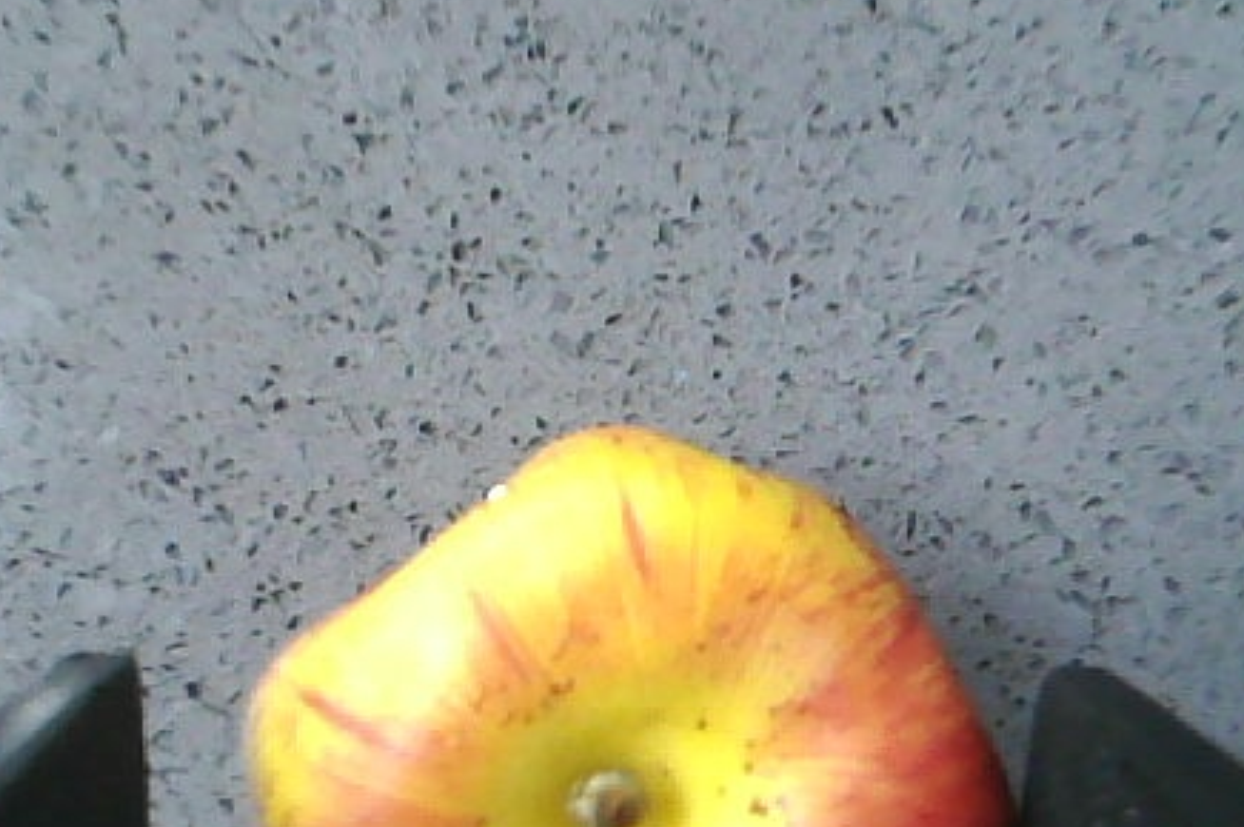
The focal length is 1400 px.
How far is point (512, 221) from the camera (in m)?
0.187
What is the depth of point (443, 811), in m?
0.109
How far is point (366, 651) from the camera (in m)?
0.114
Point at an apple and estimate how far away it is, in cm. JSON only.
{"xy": [634, 805], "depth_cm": 11.2}
